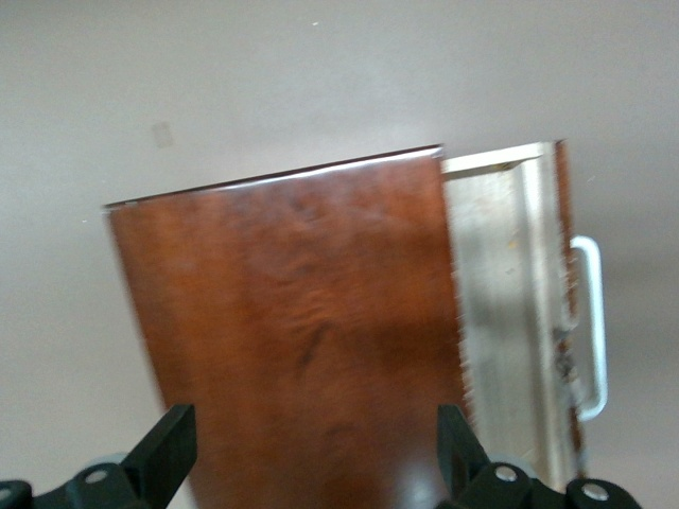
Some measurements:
Along the gripper's pointing direction, would the handle seen at [586, 244] lie beyond a 50 centimetres advance?
no
lateral/vertical alignment correction for the handle seen at [586, 244]
No need to be exact.
right by 29 centimetres, up by 5 centimetres
